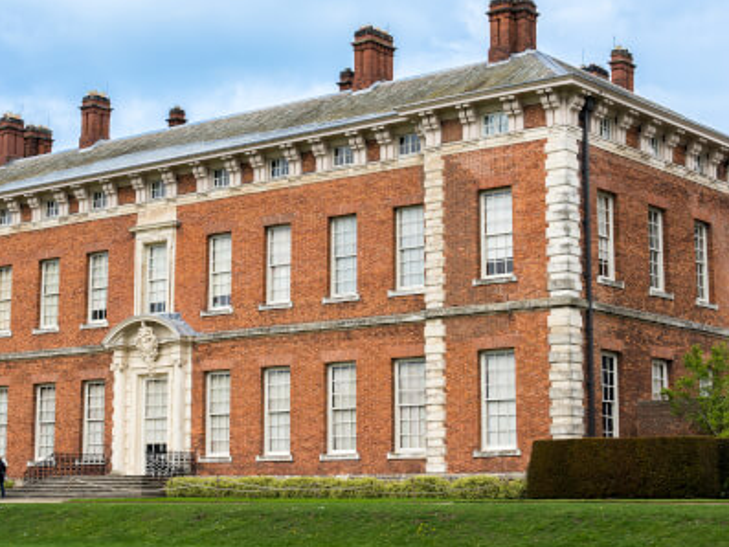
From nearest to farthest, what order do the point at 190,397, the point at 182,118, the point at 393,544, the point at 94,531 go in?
the point at 393,544 < the point at 94,531 < the point at 190,397 < the point at 182,118

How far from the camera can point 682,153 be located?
115 ft

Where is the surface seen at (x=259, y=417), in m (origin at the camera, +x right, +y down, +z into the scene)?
(-2.67, 3.68, 35.43)

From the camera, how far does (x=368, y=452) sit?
33307 mm

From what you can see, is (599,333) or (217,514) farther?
(599,333)

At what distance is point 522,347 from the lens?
101ft

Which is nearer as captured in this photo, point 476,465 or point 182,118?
point 476,465

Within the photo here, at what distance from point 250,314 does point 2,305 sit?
10170 millimetres

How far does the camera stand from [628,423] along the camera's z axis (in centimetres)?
3184

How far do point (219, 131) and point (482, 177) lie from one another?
11.7 meters

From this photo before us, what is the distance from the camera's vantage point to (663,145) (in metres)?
34.4

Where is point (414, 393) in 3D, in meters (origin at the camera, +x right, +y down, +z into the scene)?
(1.17, 2.84, 32.97)

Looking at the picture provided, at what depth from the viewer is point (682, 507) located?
21.3 m

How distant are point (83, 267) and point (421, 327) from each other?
1197cm

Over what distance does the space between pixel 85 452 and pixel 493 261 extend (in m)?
14.2

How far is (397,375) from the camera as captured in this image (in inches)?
1311

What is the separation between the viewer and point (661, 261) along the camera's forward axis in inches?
1336

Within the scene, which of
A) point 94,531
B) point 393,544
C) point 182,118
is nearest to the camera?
point 393,544

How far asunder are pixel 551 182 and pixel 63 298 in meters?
16.2

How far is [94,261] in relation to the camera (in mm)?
40035

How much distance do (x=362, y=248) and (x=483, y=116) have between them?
4.59 metres

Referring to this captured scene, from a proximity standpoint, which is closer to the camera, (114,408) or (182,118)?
(114,408)

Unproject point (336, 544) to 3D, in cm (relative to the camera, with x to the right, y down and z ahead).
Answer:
(-42, 409, 2104)
